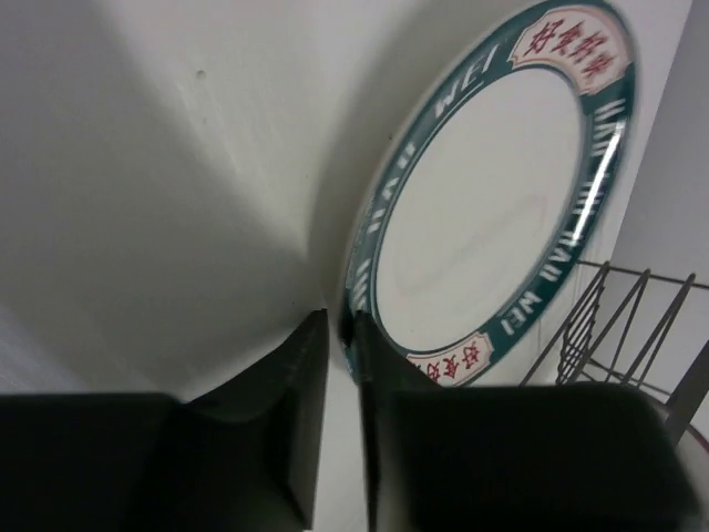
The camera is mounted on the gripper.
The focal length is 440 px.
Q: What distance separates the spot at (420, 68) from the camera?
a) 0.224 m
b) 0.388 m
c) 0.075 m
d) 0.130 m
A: d
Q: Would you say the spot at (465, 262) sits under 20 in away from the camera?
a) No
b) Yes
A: b
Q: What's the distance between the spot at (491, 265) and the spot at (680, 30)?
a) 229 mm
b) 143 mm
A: a
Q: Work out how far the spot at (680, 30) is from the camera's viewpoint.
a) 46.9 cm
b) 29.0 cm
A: b
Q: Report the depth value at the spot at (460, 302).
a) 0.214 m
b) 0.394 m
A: a
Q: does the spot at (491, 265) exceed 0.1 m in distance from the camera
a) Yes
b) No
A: a
